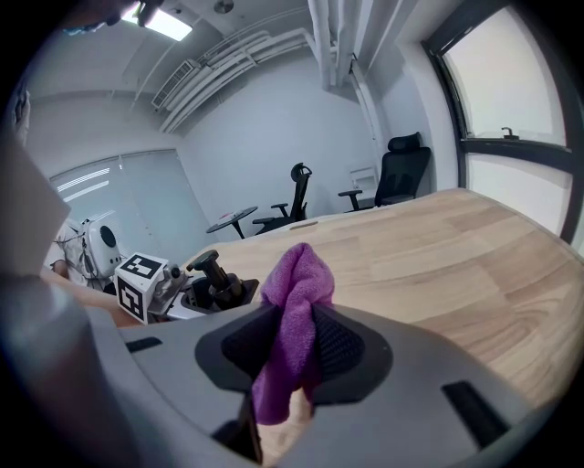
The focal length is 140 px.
Along the camera's viewing axis, the purple cloth at (297, 279) is 4 inches out.
Checking the spot at (275, 140) against the spot at (189, 168), the one with less depth is the spot at (275, 140).
The distance between the lens and the spot at (328, 115) is 58 inches.
From the lens, the spot at (422, 217) is about 11 inches away.
Relative to the camera, the spot at (323, 113) sits at a depth of 58 inches.
Seen from the camera, of the spot at (297, 347) and the spot at (360, 245) the further one is the spot at (360, 245).
The distance separating the purple cloth at (297, 279) and the spot at (275, 140) is roughly 85 inches.
